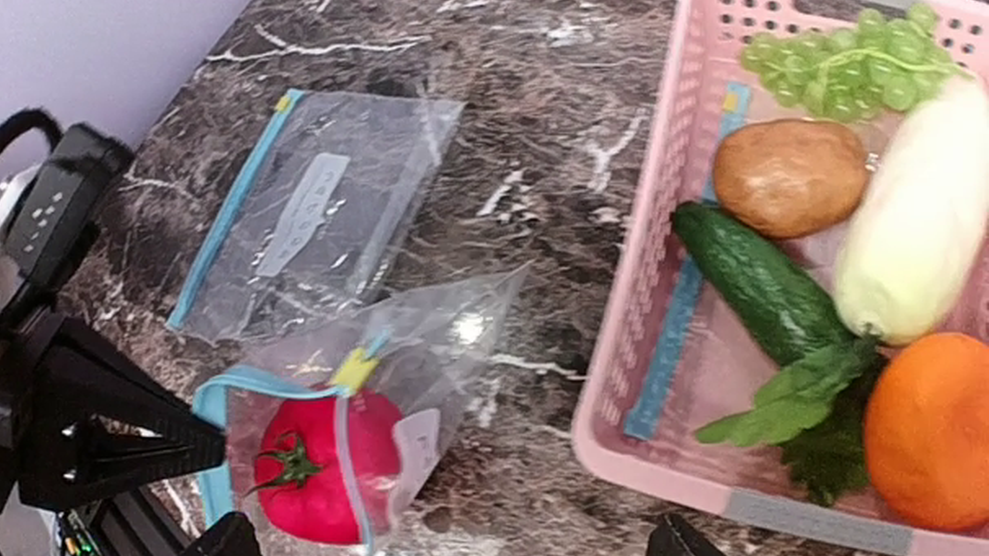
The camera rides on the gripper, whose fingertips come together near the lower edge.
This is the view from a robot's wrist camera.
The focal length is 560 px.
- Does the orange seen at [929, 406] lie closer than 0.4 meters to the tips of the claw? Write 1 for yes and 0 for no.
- 1
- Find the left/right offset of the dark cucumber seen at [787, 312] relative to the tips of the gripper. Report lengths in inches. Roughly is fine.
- 6 inches to the right, more or less.
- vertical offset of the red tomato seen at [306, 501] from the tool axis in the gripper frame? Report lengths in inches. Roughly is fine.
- It's 4 inches down in the gripper's frame.
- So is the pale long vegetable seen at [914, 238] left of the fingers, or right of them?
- I'd say right.
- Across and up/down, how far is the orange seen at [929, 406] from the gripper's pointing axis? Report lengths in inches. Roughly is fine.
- Move 7 inches to the right and 1 inch down.
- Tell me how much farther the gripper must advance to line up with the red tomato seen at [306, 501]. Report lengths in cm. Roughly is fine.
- Estimated 10 centimeters.
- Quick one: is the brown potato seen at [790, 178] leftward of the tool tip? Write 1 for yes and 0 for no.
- 0
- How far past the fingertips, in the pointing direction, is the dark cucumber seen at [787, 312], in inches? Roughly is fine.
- 5 inches ahead.
